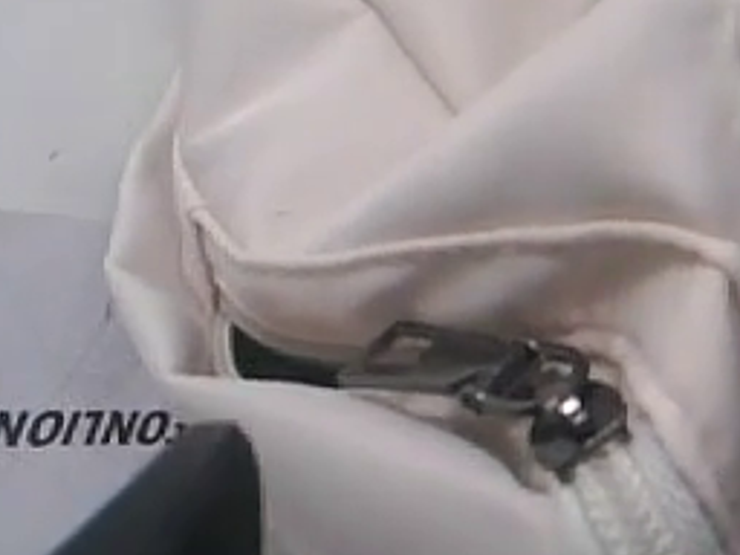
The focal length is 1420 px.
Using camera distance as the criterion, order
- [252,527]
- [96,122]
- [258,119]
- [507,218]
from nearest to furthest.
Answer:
[252,527], [507,218], [258,119], [96,122]

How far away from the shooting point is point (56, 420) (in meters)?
0.234

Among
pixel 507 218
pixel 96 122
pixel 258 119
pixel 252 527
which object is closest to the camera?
pixel 252 527

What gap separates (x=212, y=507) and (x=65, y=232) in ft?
0.451

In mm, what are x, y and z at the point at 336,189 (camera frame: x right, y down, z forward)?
(-4, -12, 187)

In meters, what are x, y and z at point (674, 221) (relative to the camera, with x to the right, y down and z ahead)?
(0.028, -0.005, 0.129)

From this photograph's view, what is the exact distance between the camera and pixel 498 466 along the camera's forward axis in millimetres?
146

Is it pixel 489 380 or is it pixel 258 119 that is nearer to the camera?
pixel 489 380

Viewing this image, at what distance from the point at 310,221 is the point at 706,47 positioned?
2.76 inches

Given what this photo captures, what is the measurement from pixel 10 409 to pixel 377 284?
89mm

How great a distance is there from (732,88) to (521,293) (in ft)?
0.112

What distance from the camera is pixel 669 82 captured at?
127mm

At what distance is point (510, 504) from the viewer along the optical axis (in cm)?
14.1

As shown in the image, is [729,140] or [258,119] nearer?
[729,140]

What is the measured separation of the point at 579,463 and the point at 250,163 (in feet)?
0.248

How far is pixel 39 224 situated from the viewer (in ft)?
0.759

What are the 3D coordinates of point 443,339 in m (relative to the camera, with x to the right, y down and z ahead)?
(0.008, 0.007, 0.158)

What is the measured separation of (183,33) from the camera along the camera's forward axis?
24.5 centimetres

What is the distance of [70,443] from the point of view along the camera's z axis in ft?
0.773

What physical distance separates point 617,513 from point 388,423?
0.034 m

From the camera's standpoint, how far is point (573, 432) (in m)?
0.136

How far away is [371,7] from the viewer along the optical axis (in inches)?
7.87

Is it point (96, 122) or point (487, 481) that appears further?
point (96, 122)
